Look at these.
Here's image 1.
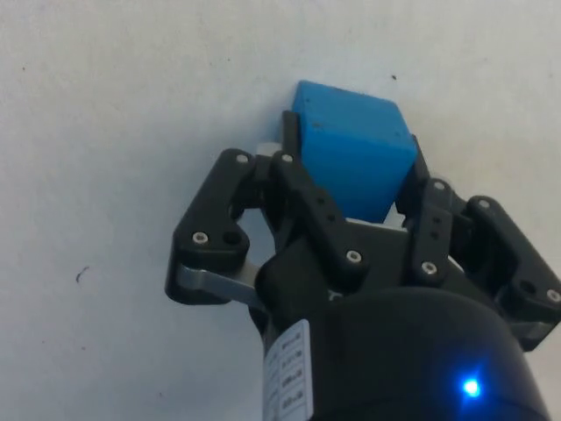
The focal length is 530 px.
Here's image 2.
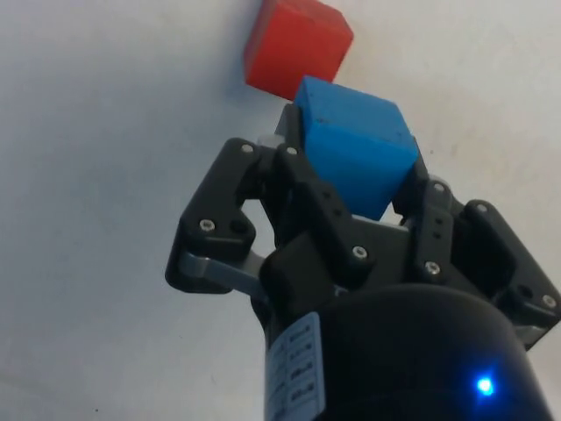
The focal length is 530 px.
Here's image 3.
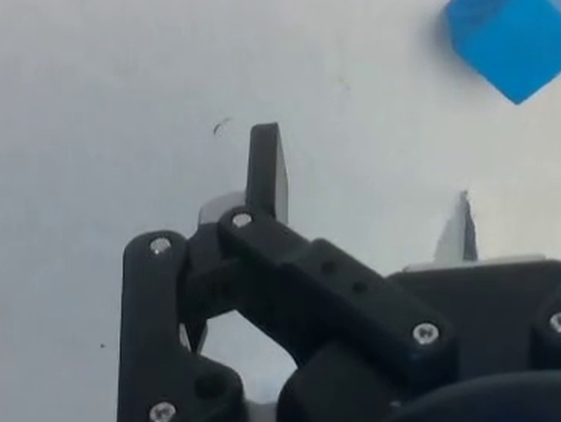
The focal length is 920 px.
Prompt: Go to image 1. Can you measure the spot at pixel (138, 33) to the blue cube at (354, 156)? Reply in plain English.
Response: Close to 4.4 inches.

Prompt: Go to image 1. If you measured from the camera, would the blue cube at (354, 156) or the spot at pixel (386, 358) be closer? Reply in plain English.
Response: The spot at pixel (386, 358) is the nearer one.

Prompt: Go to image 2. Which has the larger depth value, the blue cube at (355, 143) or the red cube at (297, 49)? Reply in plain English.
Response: The red cube is the farther one.

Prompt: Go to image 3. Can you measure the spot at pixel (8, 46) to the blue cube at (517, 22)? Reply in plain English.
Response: 10.8 inches or so.

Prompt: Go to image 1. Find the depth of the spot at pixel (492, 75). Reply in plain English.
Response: The spot at pixel (492, 75) sits about 10.2 inches away.

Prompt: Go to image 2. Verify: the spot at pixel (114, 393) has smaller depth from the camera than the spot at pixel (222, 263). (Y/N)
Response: N

